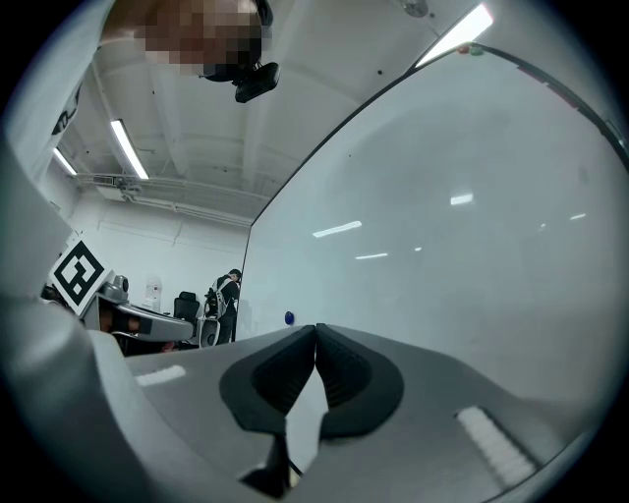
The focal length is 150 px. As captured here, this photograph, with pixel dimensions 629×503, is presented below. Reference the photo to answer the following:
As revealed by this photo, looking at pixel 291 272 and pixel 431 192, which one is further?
pixel 291 272

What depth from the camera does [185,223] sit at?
2539mm

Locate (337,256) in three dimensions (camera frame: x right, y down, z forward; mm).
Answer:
(36, 11, 239)

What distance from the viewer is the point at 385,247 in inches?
6.87

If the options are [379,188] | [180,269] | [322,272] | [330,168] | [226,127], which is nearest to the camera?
[379,188]

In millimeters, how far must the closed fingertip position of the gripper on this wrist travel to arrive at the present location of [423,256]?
132

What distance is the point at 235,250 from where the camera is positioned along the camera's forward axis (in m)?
2.87

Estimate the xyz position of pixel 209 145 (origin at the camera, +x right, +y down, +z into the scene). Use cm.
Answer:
(-195.1, -192.7, 207.5)

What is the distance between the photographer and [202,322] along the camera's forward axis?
1.62m

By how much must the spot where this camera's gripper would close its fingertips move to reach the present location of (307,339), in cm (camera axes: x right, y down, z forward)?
(0.1, 0.8, -1.4)

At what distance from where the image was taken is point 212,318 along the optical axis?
165.3 centimetres

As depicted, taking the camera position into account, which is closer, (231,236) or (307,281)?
(307,281)

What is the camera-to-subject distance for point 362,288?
7.41 inches

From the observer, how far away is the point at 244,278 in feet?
2.43

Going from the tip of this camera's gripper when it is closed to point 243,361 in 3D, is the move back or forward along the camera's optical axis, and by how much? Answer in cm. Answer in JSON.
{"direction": "back", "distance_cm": 5.4}

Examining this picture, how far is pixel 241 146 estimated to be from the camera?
7.293 feet

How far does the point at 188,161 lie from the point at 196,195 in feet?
2.49

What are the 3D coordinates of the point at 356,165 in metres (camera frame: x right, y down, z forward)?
(0.076, -0.156, 0.249)

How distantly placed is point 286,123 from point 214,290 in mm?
2715

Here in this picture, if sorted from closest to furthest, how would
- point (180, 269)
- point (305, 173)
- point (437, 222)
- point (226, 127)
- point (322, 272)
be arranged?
point (437, 222)
point (322, 272)
point (305, 173)
point (226, 127)
point (180, 269)

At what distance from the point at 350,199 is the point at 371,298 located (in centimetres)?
16.2

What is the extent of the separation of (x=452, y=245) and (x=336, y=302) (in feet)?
0.55

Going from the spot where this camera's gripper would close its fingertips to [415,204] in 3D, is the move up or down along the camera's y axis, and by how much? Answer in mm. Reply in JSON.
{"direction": "up", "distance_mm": 106}

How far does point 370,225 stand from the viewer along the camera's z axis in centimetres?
20.0

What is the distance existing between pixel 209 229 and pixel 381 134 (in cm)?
346.9

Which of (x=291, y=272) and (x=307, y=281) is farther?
(x=291, y=272)

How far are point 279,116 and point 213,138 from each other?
49.60 inches
